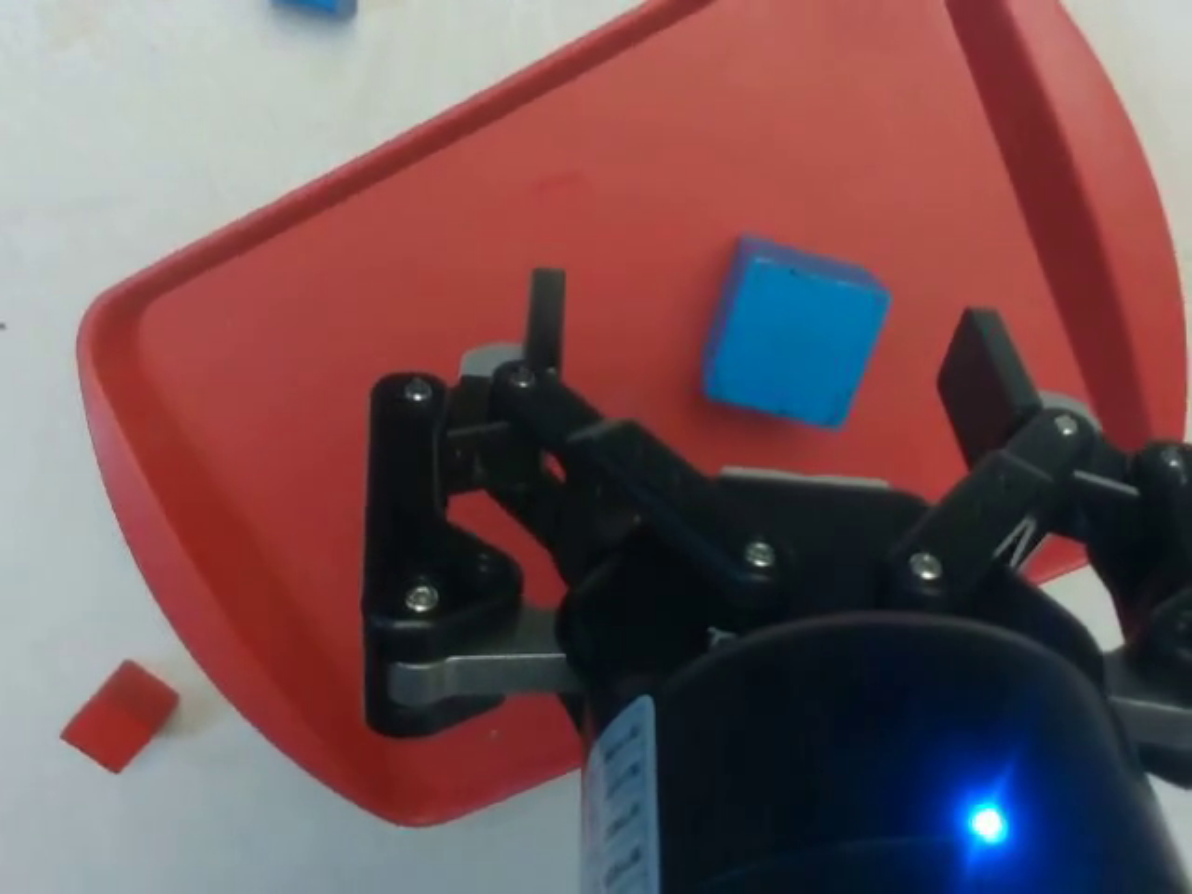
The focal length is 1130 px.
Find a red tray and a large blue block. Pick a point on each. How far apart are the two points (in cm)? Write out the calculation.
Red tray: pixel (466, 243), depth ≈ 41.8 cm
Large blue block: pixel (796, 332), depth ≈ 37.3 cm
Gap in the image plane ≈ 12.0 cm
Depth gap = 41.8 - 37.3 = 4.5 cm
Total distance = √(gap in the image plane² + depth gap²) = √(12.0² + 4.5²) = 12.8 cm
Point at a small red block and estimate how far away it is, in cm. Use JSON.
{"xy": [120, 716], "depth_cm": 46.7}
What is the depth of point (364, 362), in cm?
43.5
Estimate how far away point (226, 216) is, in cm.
42.0
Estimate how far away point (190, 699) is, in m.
0.491
